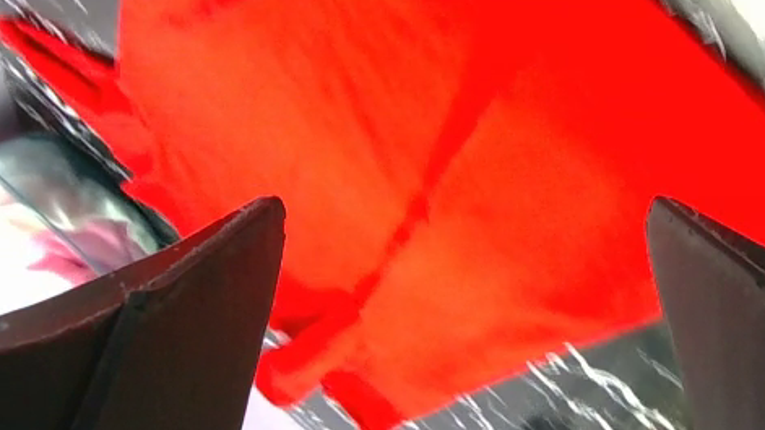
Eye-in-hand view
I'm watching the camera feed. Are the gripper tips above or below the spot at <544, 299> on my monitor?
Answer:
The gripper tips appear above the spot at <544, 299> in the picture.
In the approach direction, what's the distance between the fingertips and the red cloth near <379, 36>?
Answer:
About 142 mm, forward only.
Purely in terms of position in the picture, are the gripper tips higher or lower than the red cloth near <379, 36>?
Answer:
The gripper tips are lower in the picture.
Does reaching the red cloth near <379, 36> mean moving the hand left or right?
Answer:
From what I can see, left.
